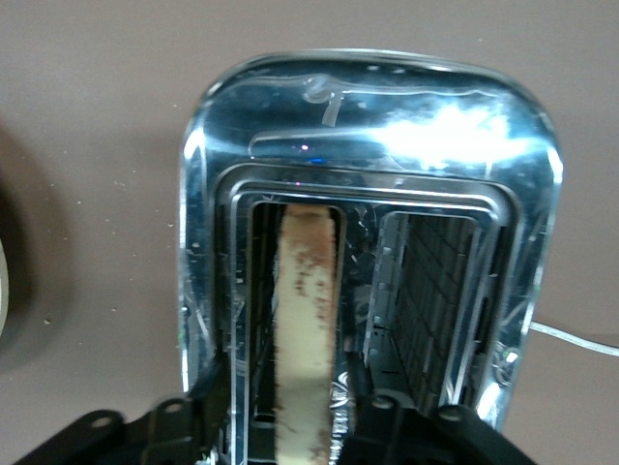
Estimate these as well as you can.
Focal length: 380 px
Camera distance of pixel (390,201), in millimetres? 142mm
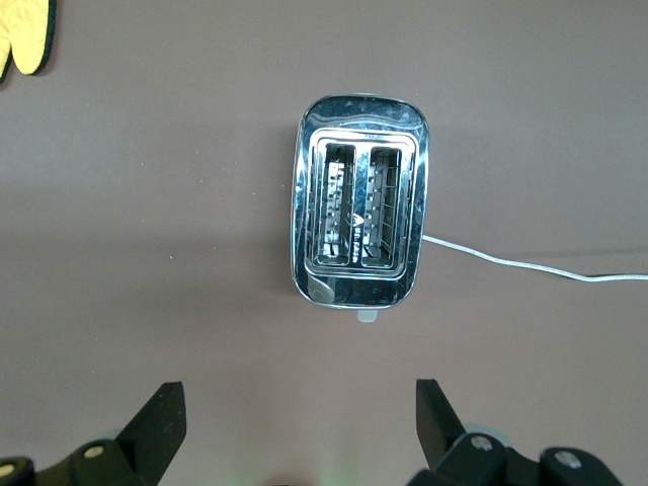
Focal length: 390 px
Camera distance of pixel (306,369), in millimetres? 679mm
